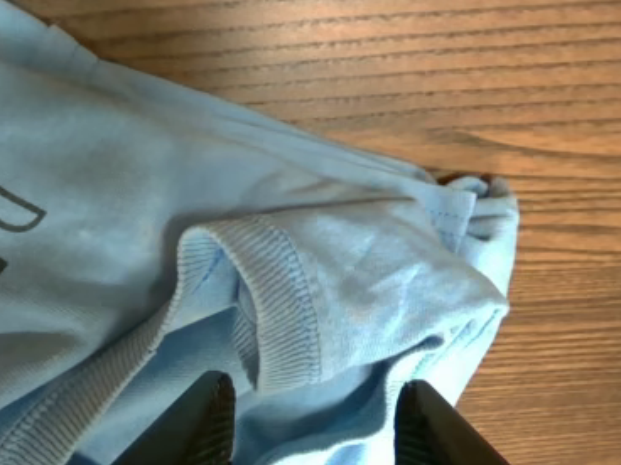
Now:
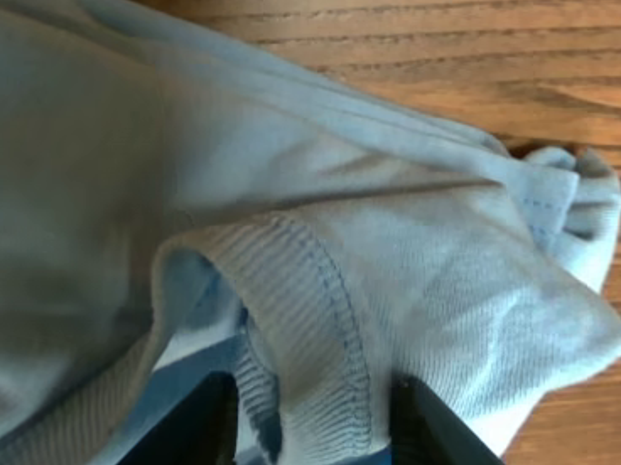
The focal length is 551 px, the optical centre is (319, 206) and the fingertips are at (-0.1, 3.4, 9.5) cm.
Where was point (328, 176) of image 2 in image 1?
[293, 194]
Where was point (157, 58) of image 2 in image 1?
[179, 116]
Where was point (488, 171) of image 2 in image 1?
[410, 191]
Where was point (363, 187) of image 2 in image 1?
[317, 201]
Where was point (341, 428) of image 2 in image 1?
[300, 360]
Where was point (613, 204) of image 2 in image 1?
[508, 216]
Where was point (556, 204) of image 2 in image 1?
[460, 215]
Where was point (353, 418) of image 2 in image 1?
[308, 352]
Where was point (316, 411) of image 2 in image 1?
[282, 348]
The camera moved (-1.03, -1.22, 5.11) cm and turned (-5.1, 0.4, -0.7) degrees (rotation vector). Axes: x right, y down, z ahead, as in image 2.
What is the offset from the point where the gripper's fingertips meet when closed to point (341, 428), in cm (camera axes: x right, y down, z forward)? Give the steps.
Same point in image 1: (300, 360)
Lens distortion: small
Corrected for the turn = (300, 360) rotated by (5.1, -0.4, 0.7) degrees = (295, 308)
Parallax in y = 308 − 428 = -120 px
Pixels from centre = 308 − 206 = 102 px
Depth = (focal length × move down − pixels from centre × move ahead) ÷ parallax = (551 × (-1.22) − 102 × 5.11) ÷ (-120) = (-672.22 − 521.22) ÷ (-120) = -1193.44 ÷ (-120) = 9.9 cm
Right of the camera = (x − centre x) × depth ÷ focal length = (341 − 319) × 9.9 ÷ 551 = 0.4 cm
Down from the camera = (y − centre y) × depth ÷ focal length = (428 − 206) × 9.9 ÷ 551 = 4.0 cm
From the fingertips = (right, down, depth) − fingertips = (0.4, 4.0, 9.9) − (-0.1, 3.4, 9.5) = (0.5, 0.6, 0.4) cm
Between the fingers? yes
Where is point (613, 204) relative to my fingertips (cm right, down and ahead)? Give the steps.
Same point in image 1: (508, 216)
Lens distortion: small
Corrected for the turn = (508, 216) rotated by (5.1, -0.4, 0.7) degrees = (504, 169)
Parallax in x = 504 − 613 = -109 px
Pixels from centre = 504 − 319 = 185 px
Depth = (focal length × move right − pixels from centre × move ahead) ÷ parallax = (551 × (-1.03) − 185 × 5.11) ÷ (-109) = (-567.53 − 945.35) ÷ (-109) = -1512.88 ÷ (-109) = 13.9 cm
Right of the camera = (x − centre x) × depth ÷ focal length = (613 − 319) × 13.9 ÷ 551 = 7.4 cm
Down from the camera = (y − centre y) × depth ÷ focal length = (204 − 206) × 13.9 ÷ 551 = -0.1 cm
From the fingertips = (right, down, depth) − fingertips = (7.4, -0.1, 13.9) − (-0.1, 3.4, 9.5) = (7.5, -3.5, 4.4) cm
Between the fingers? no
